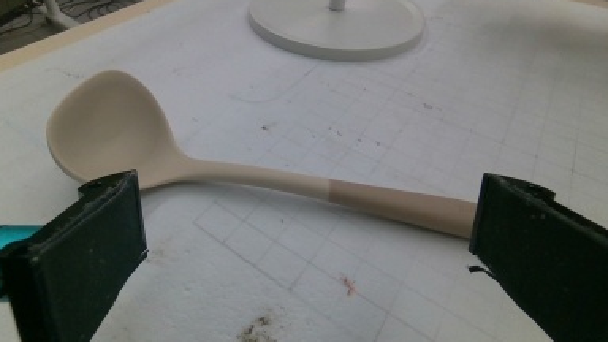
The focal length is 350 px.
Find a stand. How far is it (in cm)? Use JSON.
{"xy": [338, 24], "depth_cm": 38.3}
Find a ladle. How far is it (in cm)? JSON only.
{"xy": [174, 155], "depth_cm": 23.6}
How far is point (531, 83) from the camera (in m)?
0.331
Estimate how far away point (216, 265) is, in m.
0.191
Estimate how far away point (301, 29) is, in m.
0.371
